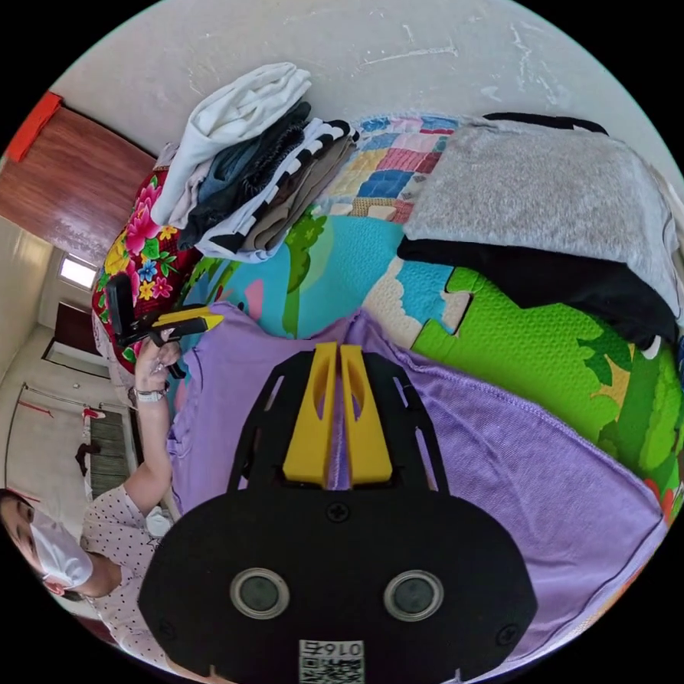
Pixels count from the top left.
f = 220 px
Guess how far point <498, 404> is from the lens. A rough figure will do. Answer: 133mm.
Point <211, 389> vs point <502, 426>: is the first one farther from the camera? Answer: Yes.
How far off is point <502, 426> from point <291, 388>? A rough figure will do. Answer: 152mm.
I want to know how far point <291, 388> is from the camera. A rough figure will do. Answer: 86mm.
